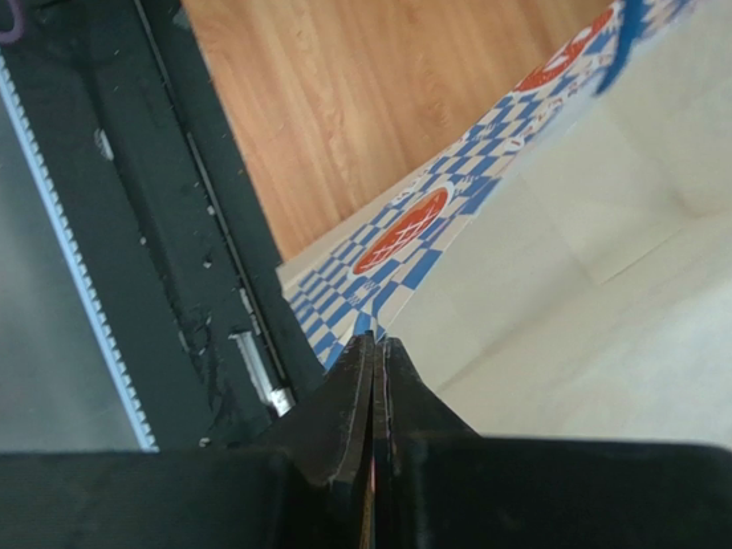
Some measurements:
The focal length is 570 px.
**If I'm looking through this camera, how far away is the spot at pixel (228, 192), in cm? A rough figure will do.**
about 49 centimeters

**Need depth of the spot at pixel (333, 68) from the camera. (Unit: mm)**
about 475 millimeters

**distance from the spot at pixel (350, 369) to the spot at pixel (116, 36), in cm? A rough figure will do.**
about 47 centimeters

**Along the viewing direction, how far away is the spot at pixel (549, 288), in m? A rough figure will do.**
about 0.45 meters

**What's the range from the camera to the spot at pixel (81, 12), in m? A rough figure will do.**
about 0.48 meters

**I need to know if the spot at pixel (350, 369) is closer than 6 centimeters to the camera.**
no

